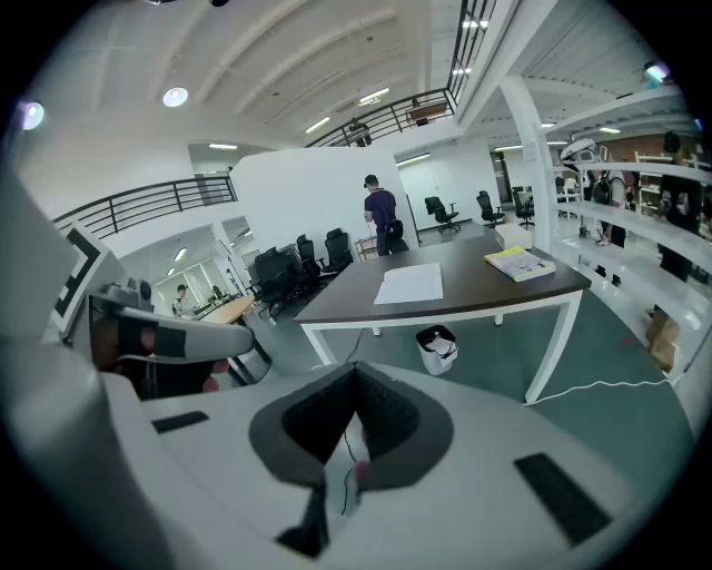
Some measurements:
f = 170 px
Question: Work out how far the surface at (324, 234) is from the open book near (408, 283).
A. 3.14 m B. 5.51 m
Answer: A

Question: Tell me which of the surface at (346, 135) and the open book near (408, 283) is more distant from the lens.
A. the open book near (408, 283) B. the surface at (346, 135)
Answer: B

Question: I'm wondering how far the surface at (461, 346) is from the surface at (346, 135).
A. 10.95 m B. 5.45 m
Answer: B

Question: how far is the surface at (306, 157) from the surface at (263, 185) in real life
A. 1.36 m B. 0.62 m C. 2.97 m D. 6.49 m
Answer: A

